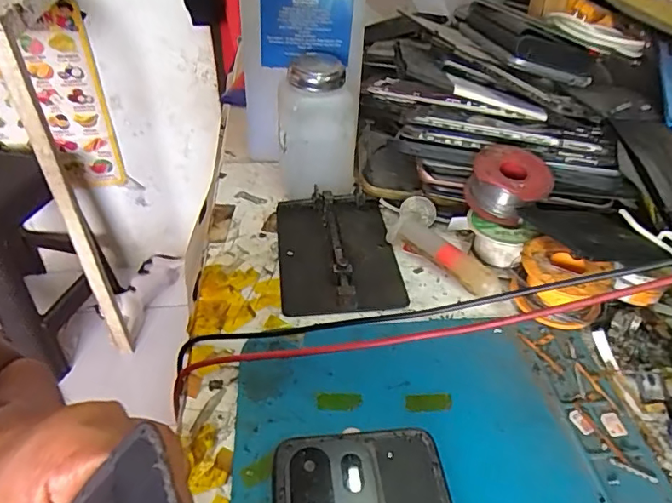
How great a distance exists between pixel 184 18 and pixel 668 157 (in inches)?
48.79

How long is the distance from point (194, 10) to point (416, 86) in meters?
1.072

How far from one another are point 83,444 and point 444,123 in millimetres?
325

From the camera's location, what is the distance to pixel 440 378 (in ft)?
0.920

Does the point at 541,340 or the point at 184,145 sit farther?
the point at 184,145

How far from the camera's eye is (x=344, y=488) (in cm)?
22.2

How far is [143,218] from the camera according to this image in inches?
64.79

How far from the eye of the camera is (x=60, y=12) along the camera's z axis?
125.7 centimetres

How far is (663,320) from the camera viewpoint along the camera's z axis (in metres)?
0.316

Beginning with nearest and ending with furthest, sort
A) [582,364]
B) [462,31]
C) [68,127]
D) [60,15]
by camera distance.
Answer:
[582,364], [462,31], [60,15], [68,127]

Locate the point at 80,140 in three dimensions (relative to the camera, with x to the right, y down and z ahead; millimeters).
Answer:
(-719, -314, 1459)

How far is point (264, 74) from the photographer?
430 millimetres

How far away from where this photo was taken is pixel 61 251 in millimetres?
1623

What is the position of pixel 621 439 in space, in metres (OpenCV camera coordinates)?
(0.141, 0.093, 0.255)

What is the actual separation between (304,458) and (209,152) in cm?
139.4

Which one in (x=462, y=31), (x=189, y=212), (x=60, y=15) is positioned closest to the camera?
(x=462, y=31)

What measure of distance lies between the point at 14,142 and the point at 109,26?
0.428 metres

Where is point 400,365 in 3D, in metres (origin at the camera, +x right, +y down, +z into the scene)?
(0.036, 0.063, 0.287)

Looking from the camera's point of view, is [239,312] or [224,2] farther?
[224,2]

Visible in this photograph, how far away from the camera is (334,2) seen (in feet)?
1.264

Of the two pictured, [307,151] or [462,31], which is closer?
[307,151]

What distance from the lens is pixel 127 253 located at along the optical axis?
171.0 centimetres

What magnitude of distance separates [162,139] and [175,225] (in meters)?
0.294
